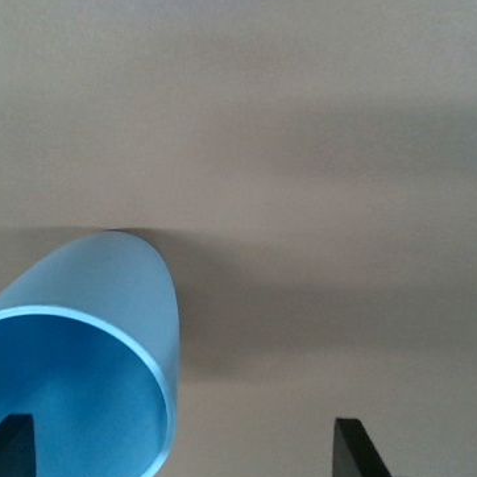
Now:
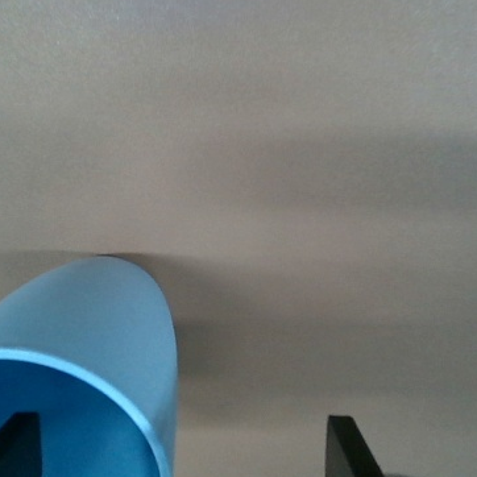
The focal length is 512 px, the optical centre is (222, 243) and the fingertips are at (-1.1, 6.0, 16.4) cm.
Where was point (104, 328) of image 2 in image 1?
[119, 291]
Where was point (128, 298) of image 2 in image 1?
[136, 267]
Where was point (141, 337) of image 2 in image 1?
[150, 299]
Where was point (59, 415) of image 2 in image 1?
[82, 364]
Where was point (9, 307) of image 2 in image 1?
[36, 274]
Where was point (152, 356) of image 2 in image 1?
[159, 314]
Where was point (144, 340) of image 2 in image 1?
[152, 302]
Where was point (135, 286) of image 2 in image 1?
[141, 257]
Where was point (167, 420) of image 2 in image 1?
[172, 367]
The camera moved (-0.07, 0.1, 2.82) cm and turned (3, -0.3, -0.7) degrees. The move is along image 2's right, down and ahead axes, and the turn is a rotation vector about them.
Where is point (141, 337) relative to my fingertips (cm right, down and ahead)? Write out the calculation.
In image 1: (150, 299)
Lens distortion: small
Corrected for the turn = (150, 299) rotated by (-3, 0.3, 0.7) degrees = (151, 325)
Shift in y = 325 - 337 = -12 px
Pixels from centre = 325 - 243 = 82 px
Depth = (focal length * move down - pixels from centre * move ahead) / shift = (512 * 0.1 - 82 * 2.82) / (-12) = (51.2 - 231.24) / (-12) = -180.04 / (-12) = 15.0 cm
Right of the camera = (x - centre x) * depth / focal length = (141 - 222) * 15.0 / 512 = -2.4 cm
Down from the camera = (y - centre y) * depth / focal length = (337 - 243) * 15.0 / 512 = 2.8 cm
Offset = (right, down, depth) - fingertips = (-2.4, 2.8, 15.0) - (-1.1, 6.0, 16.4) = (-1.3, -3.2, -1.4) cm
Is that point where the fingertips would close? no
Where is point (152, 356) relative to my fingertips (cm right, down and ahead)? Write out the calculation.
In image 1: (159, 314)
Lens distortion: small
Corrected for the turn = (159, 314) rotated by (-3, 0.3, 0.7) degrees = (160, 341)
Shift in y = 341 - 356 = -15 px
Pixels from centre = 341 - 243 = 98 px
Depth = (focal length * move down - pixels from centre * move ahead) / shift = (512 * 0.1 - 98 * 2.82) / (-15) = (51.2 - 276.36) / (-15) = -225.16 / (-15) = 15.0 cm
Right of the camera = (x - centre x) * depth / focal length = (152 - 222) * 15.0 / 512 = -2.1 cm
Down from the camera = (y - centre y) * depth / focal length = (356 - 243) * 15.0 / 512 = 3.3 cm
Offset = (right, down, depth) - fingertips = (-2.1, 3.3, 15.0) - (-1.1, 6.0, 16.4) = (-1.0, -2.7, -1.4) cm
Is that point where the fingertips would close? no
